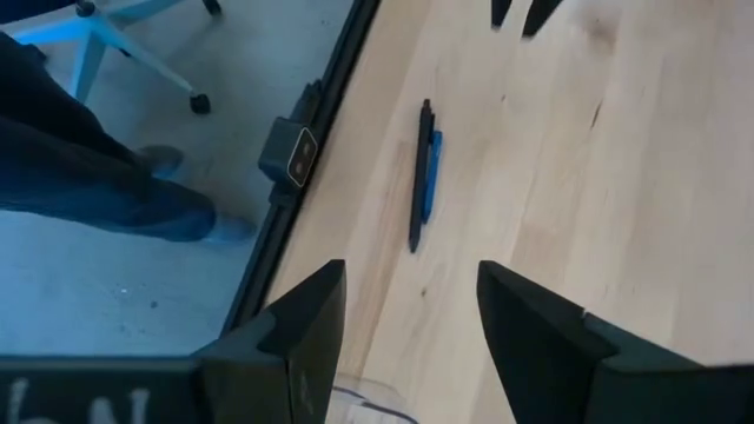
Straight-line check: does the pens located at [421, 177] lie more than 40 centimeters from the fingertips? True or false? False
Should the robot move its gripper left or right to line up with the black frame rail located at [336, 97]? Left
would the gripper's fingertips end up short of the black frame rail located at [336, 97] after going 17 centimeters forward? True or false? True
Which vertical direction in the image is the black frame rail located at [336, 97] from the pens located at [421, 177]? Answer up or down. Up
